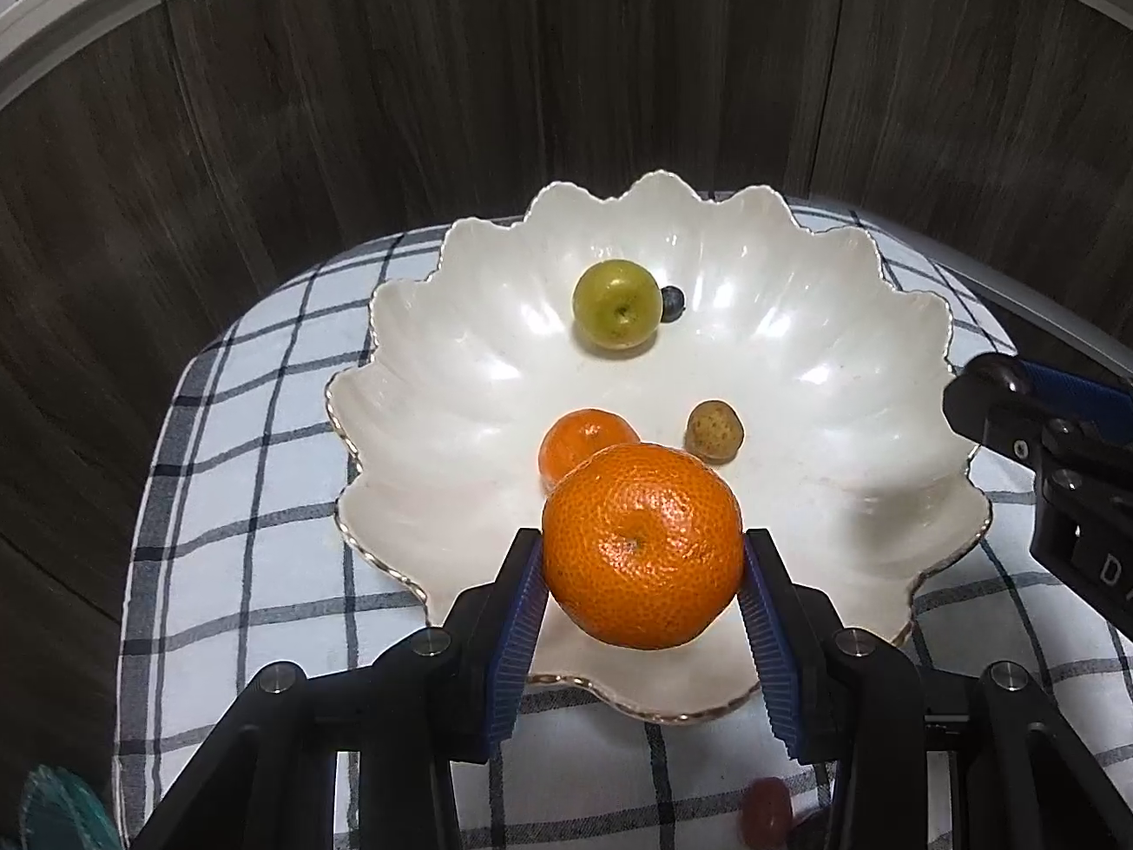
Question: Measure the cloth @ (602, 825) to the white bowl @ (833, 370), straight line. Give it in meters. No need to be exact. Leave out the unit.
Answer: 0.25

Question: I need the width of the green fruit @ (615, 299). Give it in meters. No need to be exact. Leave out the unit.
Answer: 0.05

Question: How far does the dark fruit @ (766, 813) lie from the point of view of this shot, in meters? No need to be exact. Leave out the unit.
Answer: 0.14

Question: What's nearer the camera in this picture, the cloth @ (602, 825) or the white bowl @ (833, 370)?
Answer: cloth

